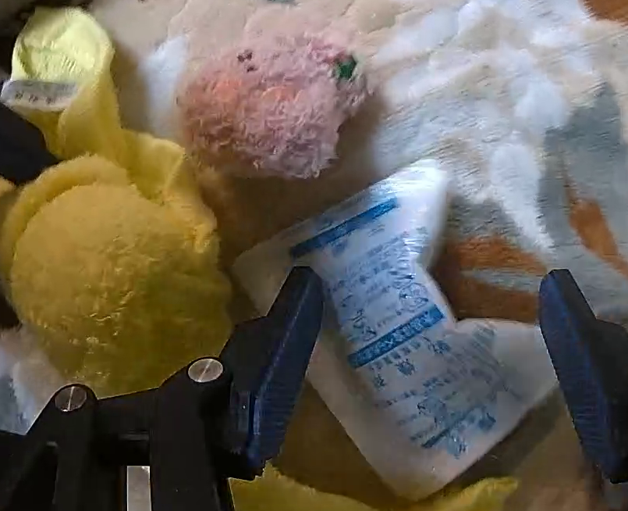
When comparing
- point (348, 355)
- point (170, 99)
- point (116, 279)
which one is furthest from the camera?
point (170, 99)

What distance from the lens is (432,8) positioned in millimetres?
146

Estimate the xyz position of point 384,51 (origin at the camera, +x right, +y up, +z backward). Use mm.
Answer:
(22, 66, -145)

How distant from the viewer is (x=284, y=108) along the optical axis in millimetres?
103

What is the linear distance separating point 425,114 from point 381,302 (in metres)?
0.06

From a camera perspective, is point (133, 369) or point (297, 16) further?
point (297, 16)

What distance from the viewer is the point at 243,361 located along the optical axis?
0.302 ft

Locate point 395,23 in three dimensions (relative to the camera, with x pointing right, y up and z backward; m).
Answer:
(0.025, 0.078, -0.146)

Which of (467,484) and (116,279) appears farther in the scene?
(467,484)

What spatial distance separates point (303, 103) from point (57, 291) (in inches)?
2.80

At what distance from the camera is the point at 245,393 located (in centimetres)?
8.3

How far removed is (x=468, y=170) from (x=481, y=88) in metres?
0.03

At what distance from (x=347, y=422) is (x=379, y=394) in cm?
1.5

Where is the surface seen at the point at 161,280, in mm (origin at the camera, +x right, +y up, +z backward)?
(-35, -7, -106)

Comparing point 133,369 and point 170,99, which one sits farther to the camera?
point 170,99

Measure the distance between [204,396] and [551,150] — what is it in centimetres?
12.9

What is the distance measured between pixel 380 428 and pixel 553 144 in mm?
106

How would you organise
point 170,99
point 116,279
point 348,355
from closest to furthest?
point 116,279
point 348,355
point 170,99

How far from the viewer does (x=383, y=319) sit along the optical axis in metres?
0.12

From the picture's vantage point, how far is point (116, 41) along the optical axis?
15.3 centimetres

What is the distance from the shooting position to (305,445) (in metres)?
0.14

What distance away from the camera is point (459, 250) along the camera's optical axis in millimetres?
139

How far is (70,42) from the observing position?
14.7 cm
